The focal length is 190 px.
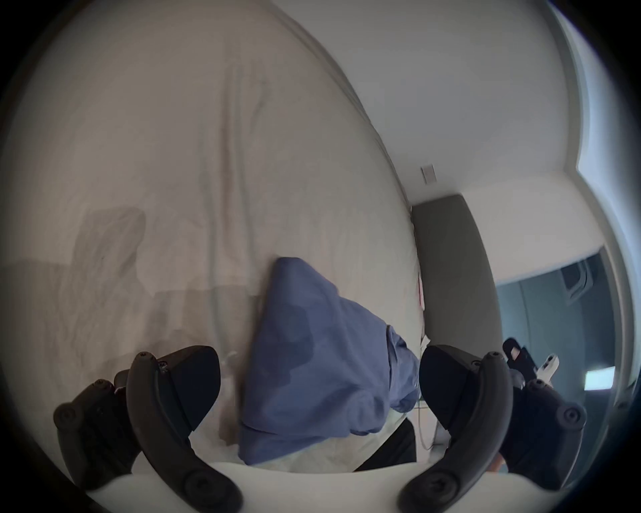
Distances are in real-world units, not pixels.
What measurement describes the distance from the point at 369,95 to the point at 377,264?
1.10 metres

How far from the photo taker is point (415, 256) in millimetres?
1070

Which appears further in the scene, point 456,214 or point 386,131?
point 456,214

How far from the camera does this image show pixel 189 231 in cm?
10.7

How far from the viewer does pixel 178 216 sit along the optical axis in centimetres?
10.1

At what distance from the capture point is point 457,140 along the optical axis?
932 millimetres

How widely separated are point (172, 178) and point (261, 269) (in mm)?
101

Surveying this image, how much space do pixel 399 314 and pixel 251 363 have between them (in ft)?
1.58

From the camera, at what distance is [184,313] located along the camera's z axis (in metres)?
0.09

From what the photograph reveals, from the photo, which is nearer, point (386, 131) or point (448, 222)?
point (386, 131)

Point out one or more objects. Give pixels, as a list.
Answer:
- shirt (312,365)

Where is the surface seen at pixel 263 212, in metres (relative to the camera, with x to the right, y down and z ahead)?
(-0.053, -0.041, 0.166)

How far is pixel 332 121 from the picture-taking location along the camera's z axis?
1.273 ft

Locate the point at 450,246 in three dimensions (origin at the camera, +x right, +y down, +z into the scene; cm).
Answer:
(92.6, -7.9, 115.4)

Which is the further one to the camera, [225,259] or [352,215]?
[352,215]

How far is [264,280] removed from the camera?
0.507 ft

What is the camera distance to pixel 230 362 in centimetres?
11.2

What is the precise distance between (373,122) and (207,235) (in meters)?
1.30
